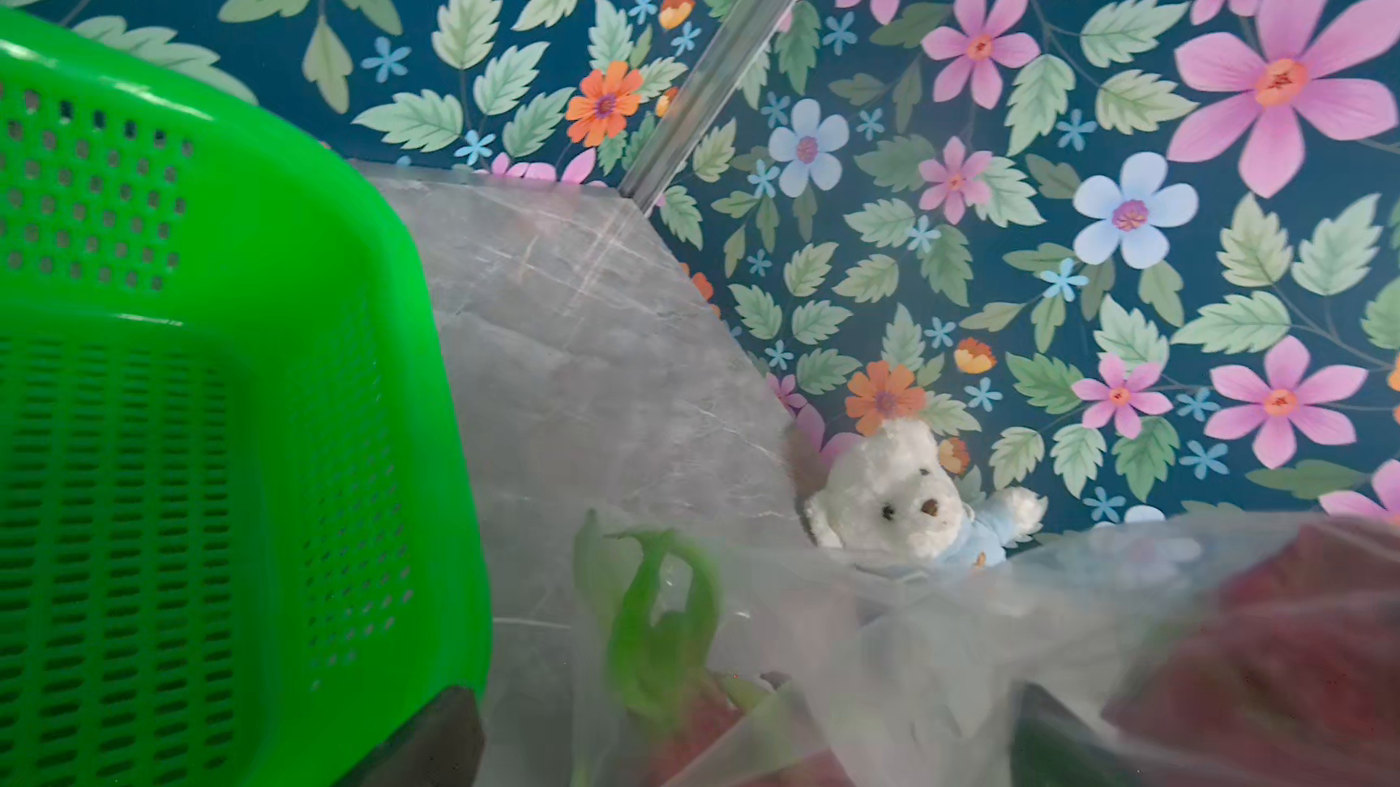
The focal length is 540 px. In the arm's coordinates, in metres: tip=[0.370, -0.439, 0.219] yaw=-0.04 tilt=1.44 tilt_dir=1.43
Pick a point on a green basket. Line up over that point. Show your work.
Green basket: pixel (246, 605)
Spot straight below the gripper: below the image
Gap right in the image ≈ -0.097 m
Gap up in the image ≈ 0.078 m
Image right, in the arm's axes = (cos(yaw), sin(yaw)) = (cos(-0.04), sin(-0.04)) = (0.999, -0.040)
Image up, in the arm's axes = (-sin(yaw), cos(yaw)) = (0.040, 0.999)
Move = gap right × image right + gap up × image up = -0.097 × (0.999, -0.040) + 0.078 × (0.040, 0.999) = (-0.094, 0.082) m
Target = tip + move = (0.370, -0.439) + (-0.094, 0.082) = (0.276, -0.357) m
Length of the move = √((-0.094)² + 0.082²) = 0.125 m
Lined up before the move (within 0.02 m)? 0.125 ≥ 0.02, so no
